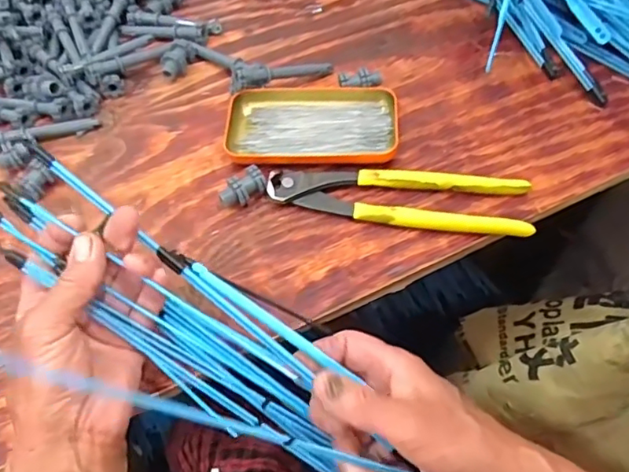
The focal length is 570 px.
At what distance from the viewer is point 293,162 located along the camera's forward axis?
47.8 centimetres

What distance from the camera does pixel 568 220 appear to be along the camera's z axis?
44.59 inches

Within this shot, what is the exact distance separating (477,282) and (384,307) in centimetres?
18.0

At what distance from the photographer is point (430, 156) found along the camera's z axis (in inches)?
18.93

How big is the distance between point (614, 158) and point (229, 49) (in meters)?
0.369

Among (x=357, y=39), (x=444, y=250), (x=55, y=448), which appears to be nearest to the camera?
(x=55, y=448)

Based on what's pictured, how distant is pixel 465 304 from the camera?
1.021 m

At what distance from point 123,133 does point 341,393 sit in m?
0.334

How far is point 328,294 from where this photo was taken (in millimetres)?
417

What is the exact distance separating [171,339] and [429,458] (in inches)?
6.79

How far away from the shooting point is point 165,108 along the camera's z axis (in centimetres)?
53.5

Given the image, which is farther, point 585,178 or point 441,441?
point 585,178

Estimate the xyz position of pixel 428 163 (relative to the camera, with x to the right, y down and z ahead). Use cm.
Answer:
(9.6, -6.1, 47.6)

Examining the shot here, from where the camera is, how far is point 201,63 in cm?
56.2

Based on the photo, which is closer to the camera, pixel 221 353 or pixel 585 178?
pixel 221 353

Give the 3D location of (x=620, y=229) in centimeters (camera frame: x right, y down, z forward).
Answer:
(56.6, -1.2, 104.5)

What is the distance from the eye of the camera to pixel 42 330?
0.301m

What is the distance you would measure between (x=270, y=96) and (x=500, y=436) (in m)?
0.338

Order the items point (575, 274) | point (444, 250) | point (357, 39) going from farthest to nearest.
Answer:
point (575, 274), point (357, 39), point (444, 250)

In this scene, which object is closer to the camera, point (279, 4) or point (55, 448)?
point (55, 448)

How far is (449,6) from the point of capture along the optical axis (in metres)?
0.595

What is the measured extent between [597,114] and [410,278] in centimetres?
23.7

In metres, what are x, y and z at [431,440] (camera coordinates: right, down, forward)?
(0.066, 0.115, 0.319)
